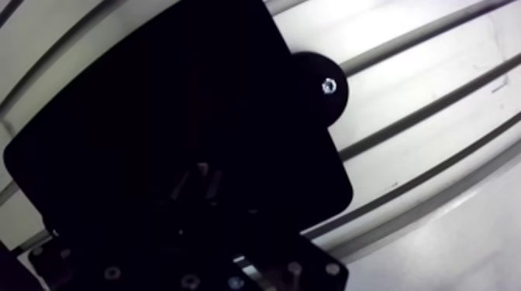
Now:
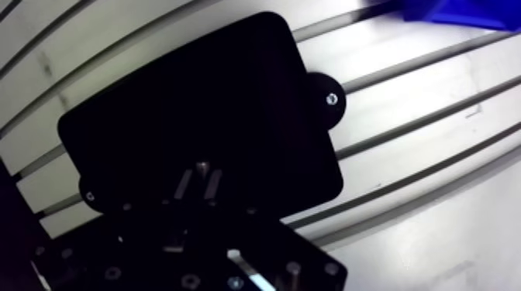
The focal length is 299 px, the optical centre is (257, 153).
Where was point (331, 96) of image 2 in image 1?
[328, 82]
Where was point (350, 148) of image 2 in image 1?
[359, 144]
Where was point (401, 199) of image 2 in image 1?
[422, 196]
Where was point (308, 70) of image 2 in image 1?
[293, 51]
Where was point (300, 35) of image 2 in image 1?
[276, 5]
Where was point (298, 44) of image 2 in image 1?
[276, 17]
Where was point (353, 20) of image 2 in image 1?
out of view
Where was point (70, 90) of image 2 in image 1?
[12, 113]
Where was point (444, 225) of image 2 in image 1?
[472, 219]
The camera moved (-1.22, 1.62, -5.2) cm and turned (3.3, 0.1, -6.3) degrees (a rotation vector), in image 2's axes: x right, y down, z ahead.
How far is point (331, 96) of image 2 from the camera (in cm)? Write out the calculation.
Same point in image 1: (328, 82)
Lens distortion: small
With the camera's turn undone = (328, 82) rotated by (-3.3, -0.1, 6.3) degrees = (333, 108)
Disparity in y = 108 - 96 = 12 px
Pixels from centre = 108 - 153 = -45 px
Depth = (focal length * move down - pixels from centre * move ahead) / disparity = (299 * 1.62 - (-45) * (-5.2)) / 12 = (484.38 - 234) / 12 = 250.38 / 12 = 20.9 cm
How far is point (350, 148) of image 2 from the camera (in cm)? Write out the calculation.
Same point in image 1: (359, 144)
Lens distortion: small
With the camera's turn undone = (359, 144) rotated by (-3.3, -0.1, 6.3) degrees = (358, 172)
Disparity in y = 172 - 148 = 24 px
Pixels from centre = 172 - 153 = 19 px
Depth = (focal length * move down - pixels from centre * move ahead) / disparity = (299 * 1.62 - 19 * (-5.2)) / 24 = (484.38 - (-98.8)) / 24 = 583.18 / 24 = 24.3 cm
